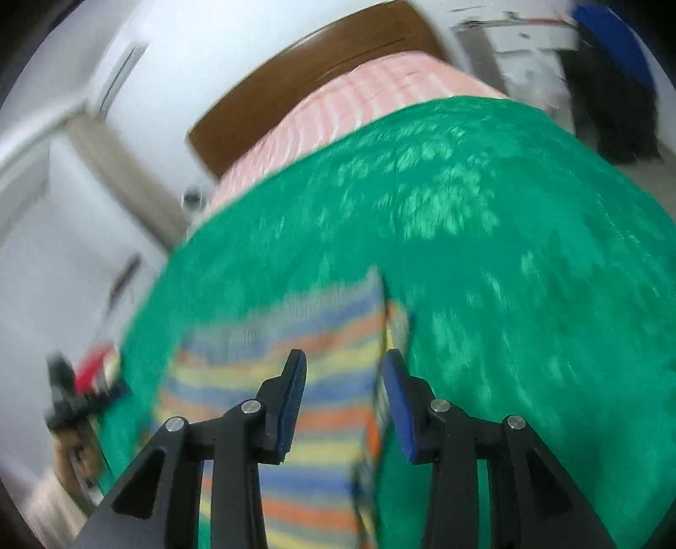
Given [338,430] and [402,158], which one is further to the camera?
[402,158]

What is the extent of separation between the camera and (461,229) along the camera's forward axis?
250 mm

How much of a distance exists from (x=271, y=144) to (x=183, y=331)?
3.940 ft

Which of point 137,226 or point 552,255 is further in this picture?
point 137,226

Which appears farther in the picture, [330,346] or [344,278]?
[344,278]

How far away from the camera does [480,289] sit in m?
0.198

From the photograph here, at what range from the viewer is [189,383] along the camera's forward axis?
0.339 meters

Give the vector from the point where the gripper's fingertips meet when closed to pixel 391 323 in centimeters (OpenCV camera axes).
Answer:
(4.3, -0.7, 8.9)

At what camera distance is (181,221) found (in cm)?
203.5

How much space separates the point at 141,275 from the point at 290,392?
250.0 cm

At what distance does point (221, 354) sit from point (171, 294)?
0.488m

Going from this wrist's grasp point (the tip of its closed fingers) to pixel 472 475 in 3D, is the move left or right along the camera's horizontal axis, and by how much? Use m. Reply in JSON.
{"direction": "right", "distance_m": 0.032}

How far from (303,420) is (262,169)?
124.4 centimetres

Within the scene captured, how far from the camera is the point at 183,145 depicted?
155.9 centimetres

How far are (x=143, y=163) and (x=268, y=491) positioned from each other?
267.6 cm

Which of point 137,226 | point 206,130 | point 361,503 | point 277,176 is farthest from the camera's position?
point 137,226

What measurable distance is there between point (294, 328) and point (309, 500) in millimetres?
187

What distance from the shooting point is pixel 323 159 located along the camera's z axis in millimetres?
695

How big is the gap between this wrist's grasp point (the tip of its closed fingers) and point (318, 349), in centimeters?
12.9

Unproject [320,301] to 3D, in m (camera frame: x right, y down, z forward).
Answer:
(-0.022, 0.014, 0.295)

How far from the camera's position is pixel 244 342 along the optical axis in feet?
1.084

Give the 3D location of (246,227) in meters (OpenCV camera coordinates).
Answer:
(-0.249, -0.163, 0.649)

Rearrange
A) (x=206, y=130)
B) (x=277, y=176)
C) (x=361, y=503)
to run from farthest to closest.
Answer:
1. (x=206, y=130)
2. (x=277, y=176)
3. (x=361, y=503)

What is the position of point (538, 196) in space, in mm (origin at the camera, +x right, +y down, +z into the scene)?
(215, -100, 208)

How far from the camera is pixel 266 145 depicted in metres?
1.301

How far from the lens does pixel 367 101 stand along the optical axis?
89.4 centimetres

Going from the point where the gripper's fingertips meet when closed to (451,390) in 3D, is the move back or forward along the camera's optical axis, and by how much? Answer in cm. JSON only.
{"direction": "forward", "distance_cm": 3.5}
